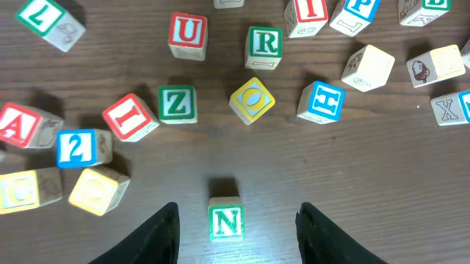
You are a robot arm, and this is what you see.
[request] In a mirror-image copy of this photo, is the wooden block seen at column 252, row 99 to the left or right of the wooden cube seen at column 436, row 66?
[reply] right
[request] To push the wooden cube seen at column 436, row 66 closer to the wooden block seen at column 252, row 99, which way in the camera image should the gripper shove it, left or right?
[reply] left
